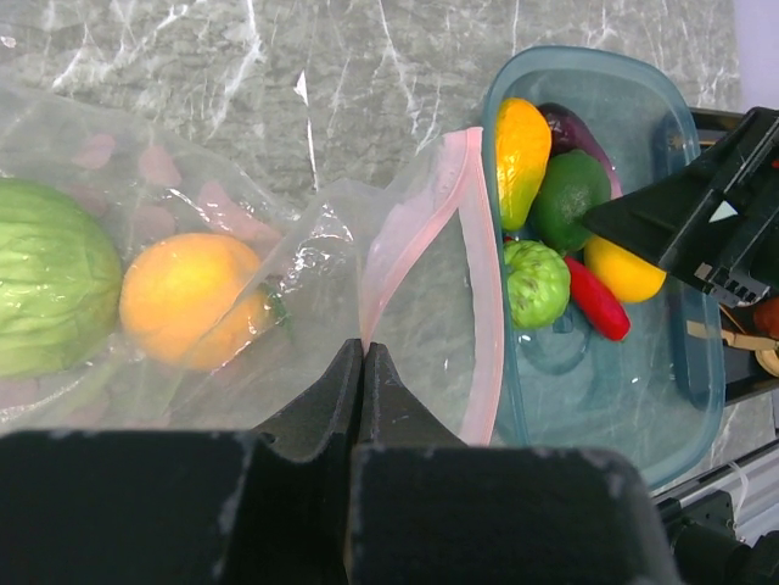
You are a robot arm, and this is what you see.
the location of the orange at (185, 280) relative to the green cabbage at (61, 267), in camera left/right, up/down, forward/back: 4.9 centimetres right, 0.6 centimetres down and 3.0 centimetres forward
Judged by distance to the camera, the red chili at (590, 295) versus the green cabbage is farther.
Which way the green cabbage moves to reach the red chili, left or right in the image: right.
